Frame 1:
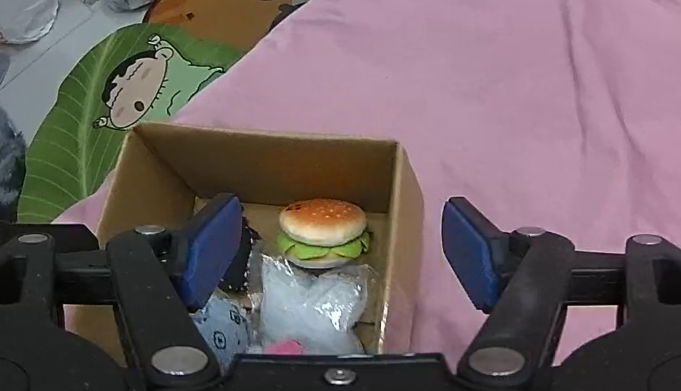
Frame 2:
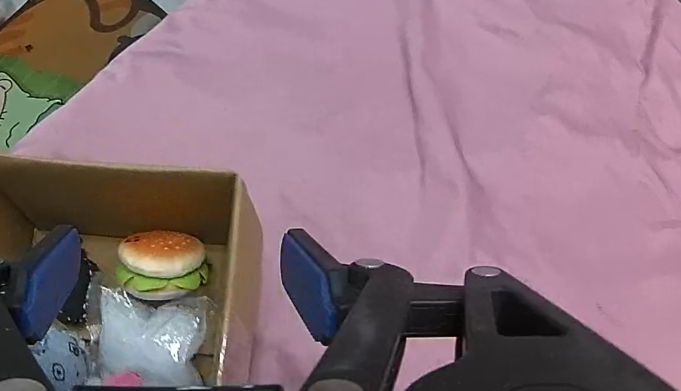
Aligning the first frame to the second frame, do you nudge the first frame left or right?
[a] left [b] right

a

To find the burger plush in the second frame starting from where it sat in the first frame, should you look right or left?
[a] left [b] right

a

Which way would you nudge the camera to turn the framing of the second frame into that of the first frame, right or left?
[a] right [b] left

b

